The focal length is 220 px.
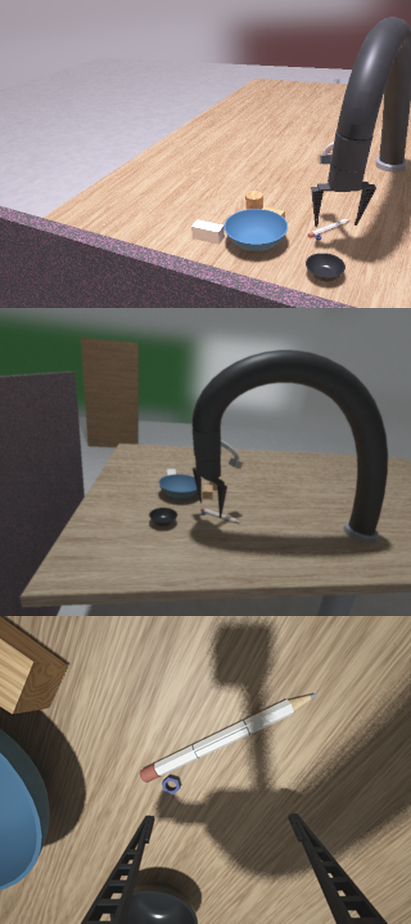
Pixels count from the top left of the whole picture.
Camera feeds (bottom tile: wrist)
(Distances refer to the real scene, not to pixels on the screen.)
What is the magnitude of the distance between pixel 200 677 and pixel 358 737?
0.12 m

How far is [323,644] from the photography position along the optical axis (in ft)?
0.44

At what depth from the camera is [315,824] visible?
0.18 m

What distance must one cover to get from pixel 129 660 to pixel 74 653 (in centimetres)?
3.5

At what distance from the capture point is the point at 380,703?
145 mm

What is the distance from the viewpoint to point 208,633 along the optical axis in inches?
5.24

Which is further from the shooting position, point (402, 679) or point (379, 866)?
point (379, 866)

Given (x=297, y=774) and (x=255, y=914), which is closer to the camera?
(x=297, y=774)

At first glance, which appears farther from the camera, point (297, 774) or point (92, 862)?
point (92, 862)

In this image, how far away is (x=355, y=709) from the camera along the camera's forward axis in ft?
0.48

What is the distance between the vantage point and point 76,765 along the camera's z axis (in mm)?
169

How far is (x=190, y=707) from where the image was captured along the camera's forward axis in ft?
0.49

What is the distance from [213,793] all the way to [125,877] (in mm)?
127

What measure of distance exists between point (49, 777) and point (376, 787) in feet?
0.85

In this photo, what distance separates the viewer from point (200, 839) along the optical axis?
19.3 cm

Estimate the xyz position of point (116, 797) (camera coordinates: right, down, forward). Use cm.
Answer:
(-7.4, 2.3, 17.9)

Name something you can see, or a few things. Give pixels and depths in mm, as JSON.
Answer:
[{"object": "nut", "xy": [167, 787], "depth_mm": 171}, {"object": "pencil", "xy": [224, 737], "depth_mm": 147}]

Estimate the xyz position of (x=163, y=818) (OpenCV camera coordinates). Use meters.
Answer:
(-0.036, 0.042, 0.186)
